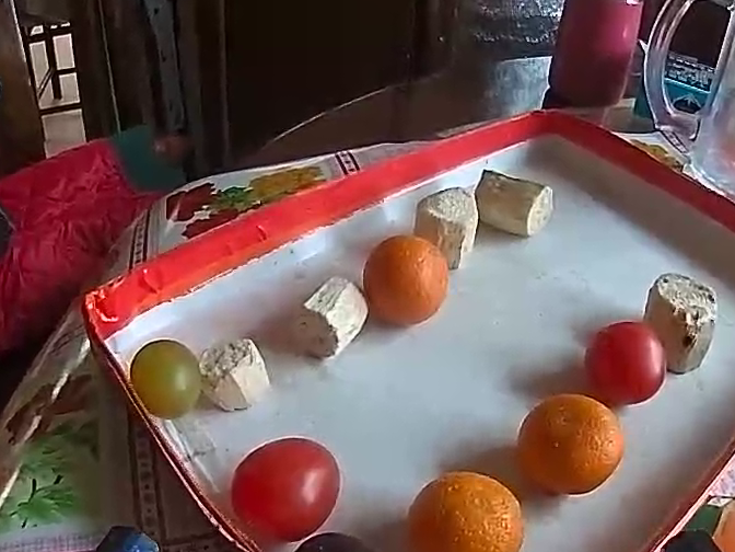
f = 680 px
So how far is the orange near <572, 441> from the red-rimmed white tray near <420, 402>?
2.6 inches
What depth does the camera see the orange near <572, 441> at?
8.3 inches
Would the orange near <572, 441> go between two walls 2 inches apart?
yes
